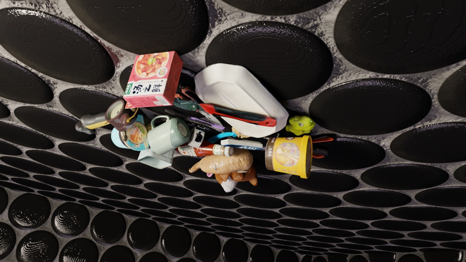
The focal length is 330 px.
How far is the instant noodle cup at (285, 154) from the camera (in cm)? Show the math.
Edge pixels: (264, 156), (312, 156)
Physical span ≈ 13.3 cm
Span in pixels = 312 − 264 = 48 px
Depth = focal length × physical span ÷ span in pixels = 330 × 13.3 ÷ 48 = 91.4 cm
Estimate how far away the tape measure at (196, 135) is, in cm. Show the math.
Edge pixels: (199, 126), (193, 147)
Physical span ≈ 6.6 cm
Span in pixels = √((199 − 193)² + (147 − 126)²) = 22 px
Depth = focal length × physical span ÷ span in pixels = 330 × 6.6 ÷ 22 = 99.0 cm
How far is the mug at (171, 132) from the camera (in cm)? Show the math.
Edge pixels: (147, 134), (190, 134)
Physical span ≈ 13.0 cm
Span in pixels = 190 − 147 = 43 px
Depth = focal length × physical span ÷ span in pixels = 330 × 13.0 ÷ 43 = 99.8 cm
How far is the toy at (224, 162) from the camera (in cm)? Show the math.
Edge pixels: (189, 169), (252, 157)
Physical span ≈ 21.5 cm
Span in pixels = √((252 − 189)² + (169 − 157)²) = 64 px
Depth = focal length × physical span ÷ span in pixels = 330 × 21.5 ÷ 64 = 110.9 cm
